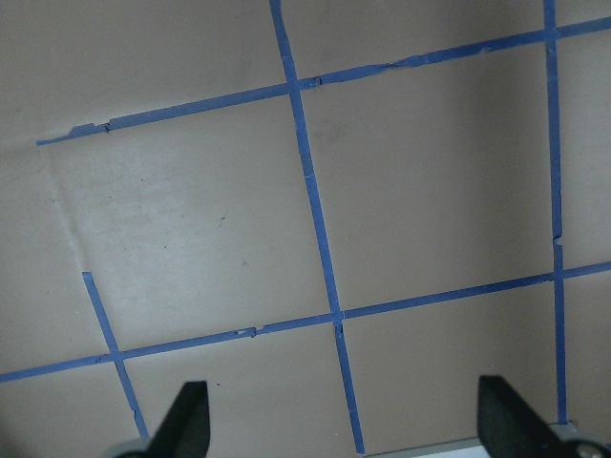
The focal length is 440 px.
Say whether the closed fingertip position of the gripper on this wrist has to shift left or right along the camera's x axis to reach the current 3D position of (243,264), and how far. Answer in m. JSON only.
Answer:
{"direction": "left", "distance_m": 0.081}

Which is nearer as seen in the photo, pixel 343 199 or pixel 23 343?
pixel 343 199

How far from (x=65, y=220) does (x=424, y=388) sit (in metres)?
0.429

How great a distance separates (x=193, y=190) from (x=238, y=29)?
0.156 metres

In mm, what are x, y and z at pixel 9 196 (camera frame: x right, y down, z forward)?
(-299, -30, 434)

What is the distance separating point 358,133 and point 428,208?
104 mm

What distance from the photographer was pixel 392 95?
41.3 centimetres

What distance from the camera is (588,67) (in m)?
0.408

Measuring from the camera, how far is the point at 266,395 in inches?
19.96

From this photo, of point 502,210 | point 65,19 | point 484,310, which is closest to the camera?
point 65,19

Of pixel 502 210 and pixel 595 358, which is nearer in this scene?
pixel 502 210

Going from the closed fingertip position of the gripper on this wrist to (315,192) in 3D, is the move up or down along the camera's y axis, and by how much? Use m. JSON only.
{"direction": "up", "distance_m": 0.094}

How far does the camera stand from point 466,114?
0.419 meters

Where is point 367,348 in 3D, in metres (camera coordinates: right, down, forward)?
(0.062, 0.137, 0.491)

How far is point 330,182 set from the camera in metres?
0.436

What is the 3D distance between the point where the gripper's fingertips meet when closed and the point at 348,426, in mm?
404

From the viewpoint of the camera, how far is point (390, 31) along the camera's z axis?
1.301 ft

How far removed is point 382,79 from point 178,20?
191 millimetres

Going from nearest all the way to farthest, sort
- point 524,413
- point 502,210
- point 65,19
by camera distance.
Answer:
point 524,413, point 65,19, point 502,210

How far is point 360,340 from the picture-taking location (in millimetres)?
488

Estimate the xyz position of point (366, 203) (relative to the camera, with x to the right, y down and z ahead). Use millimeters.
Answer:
(55, -22, 443)

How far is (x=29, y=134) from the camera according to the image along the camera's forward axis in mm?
417

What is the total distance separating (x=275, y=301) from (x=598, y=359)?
14.71 inches

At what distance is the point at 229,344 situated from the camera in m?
0.487

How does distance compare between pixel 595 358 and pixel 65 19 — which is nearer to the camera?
pixel 65 19

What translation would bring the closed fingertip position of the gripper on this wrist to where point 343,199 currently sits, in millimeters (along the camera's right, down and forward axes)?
(21, -86, 282)

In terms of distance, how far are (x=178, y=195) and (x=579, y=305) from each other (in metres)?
0.443
